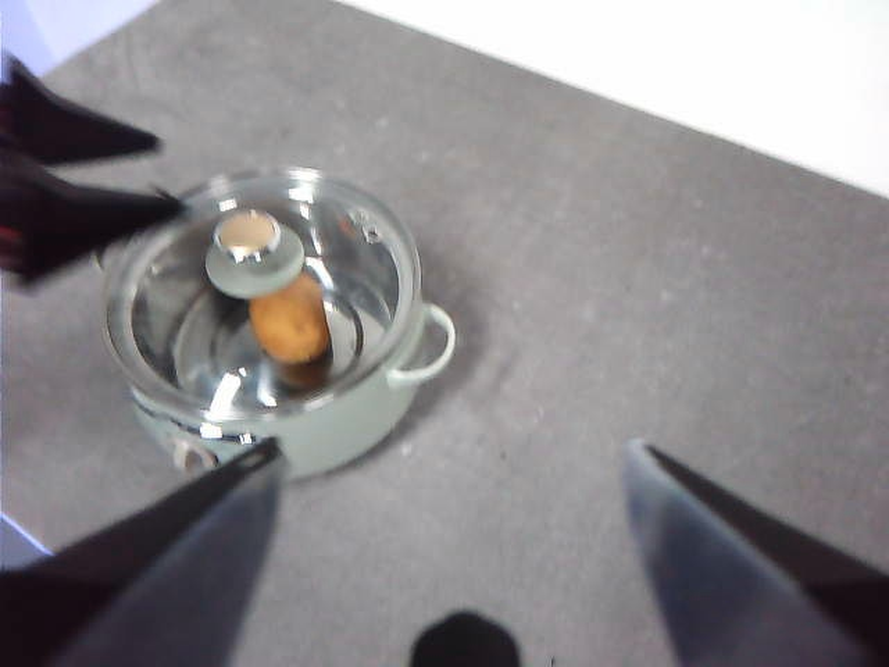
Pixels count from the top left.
left/right shift for the potato at (288, 318): left by 13.4 cm
remaining end effector advance to the potato at (288, 318): 36.1 cm
